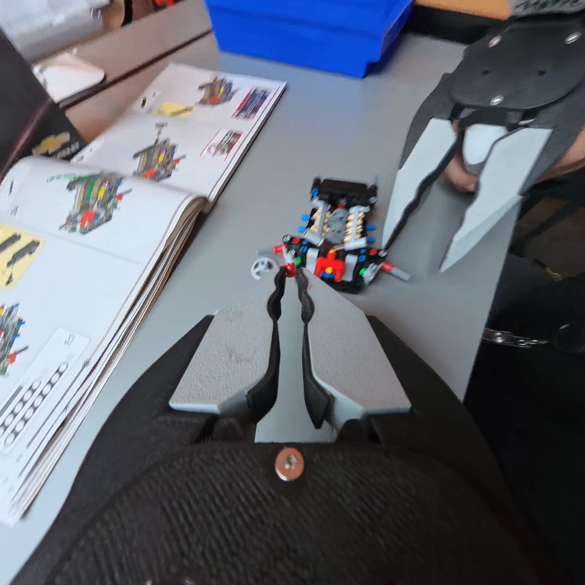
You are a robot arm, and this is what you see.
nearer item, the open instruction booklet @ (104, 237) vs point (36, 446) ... Point (36, 446).
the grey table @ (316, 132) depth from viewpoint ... 0.32 m.
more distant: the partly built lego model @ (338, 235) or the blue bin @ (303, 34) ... The blue bin.
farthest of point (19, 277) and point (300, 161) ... Point (300, 161).
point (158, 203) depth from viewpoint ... 0.23 m.
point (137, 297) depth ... 0.20 m.
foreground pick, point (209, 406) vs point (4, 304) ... Point (209, 406).
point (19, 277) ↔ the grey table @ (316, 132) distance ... 0.35 m.
